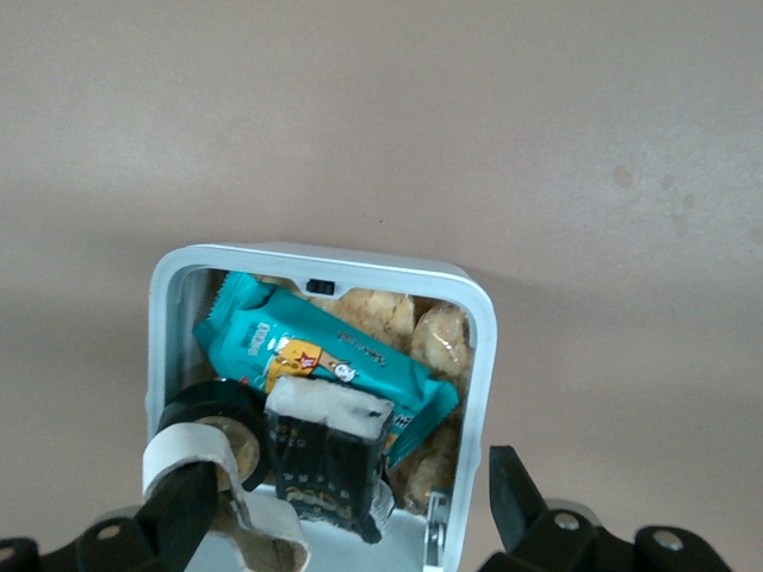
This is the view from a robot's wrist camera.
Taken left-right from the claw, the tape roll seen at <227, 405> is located 57 mm to the left.
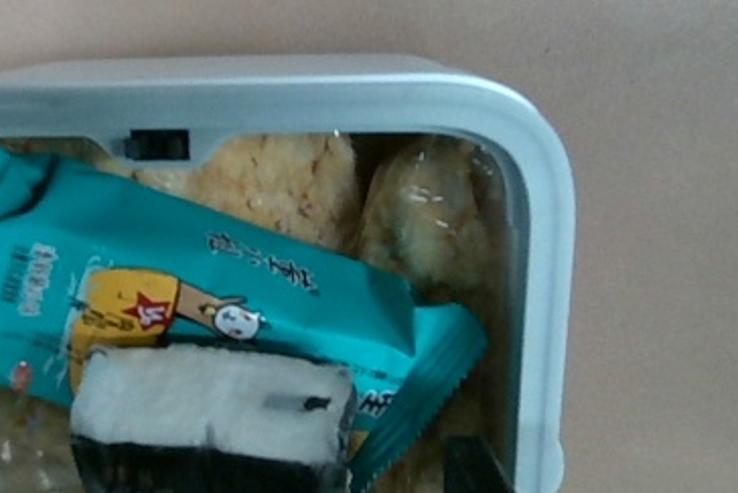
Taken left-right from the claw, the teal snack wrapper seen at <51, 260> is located 32 mm to the left.
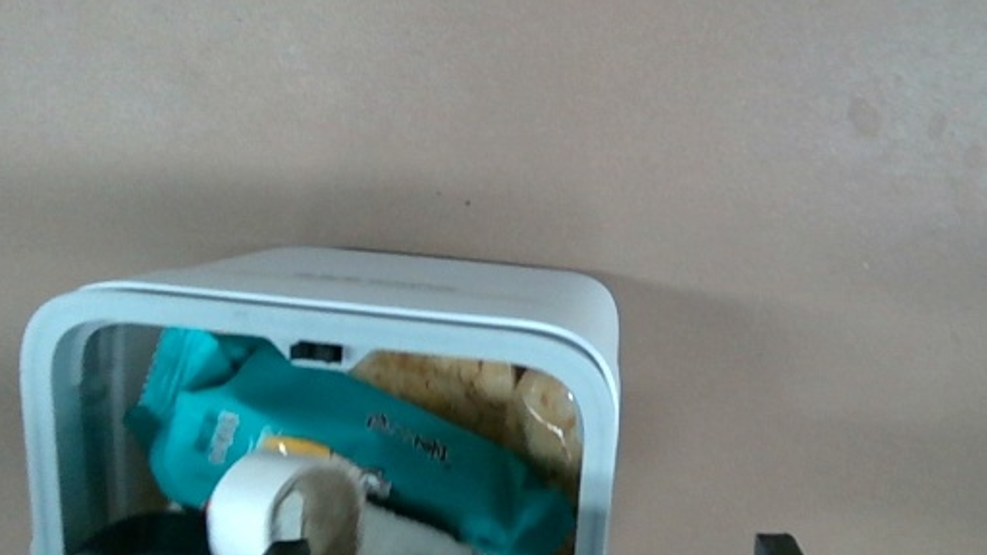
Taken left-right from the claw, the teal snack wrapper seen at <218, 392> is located 81 mm to the left.
